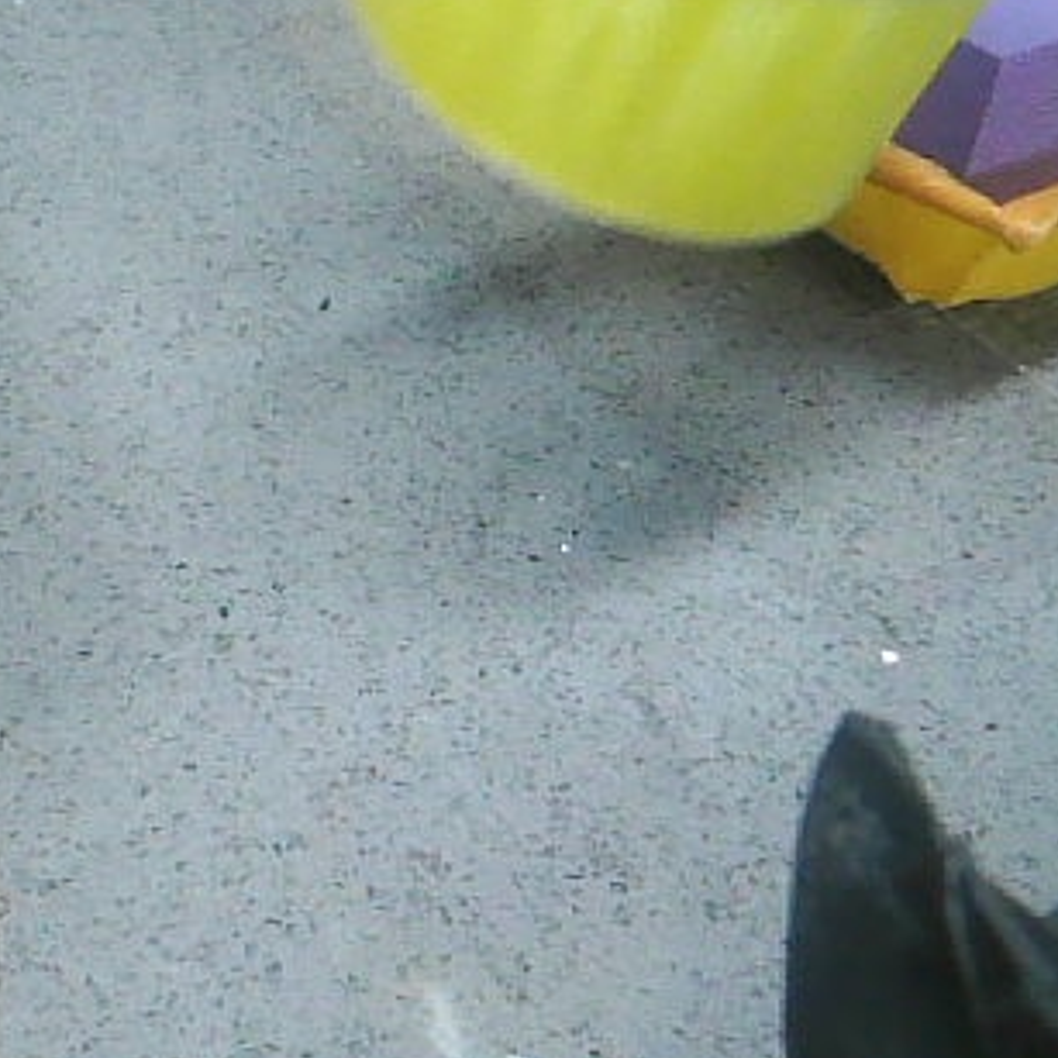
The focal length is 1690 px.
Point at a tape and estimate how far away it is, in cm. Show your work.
Pixel: (694, 70)
Endpoints: (357, 4), (963, 28)
Apparent size = √((963 - 357)² + (28 - 4)²) = 606 px
Physical size ≈ 10.1 cm
Distance = focal length · physical size / apparent size = 1690 · 10.1 / 606 = 28.2 cm
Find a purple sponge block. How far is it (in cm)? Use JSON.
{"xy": [1011, 105], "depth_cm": 45.1}
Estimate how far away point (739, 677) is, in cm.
38.8
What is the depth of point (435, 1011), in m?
0.326
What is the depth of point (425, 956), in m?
0.334
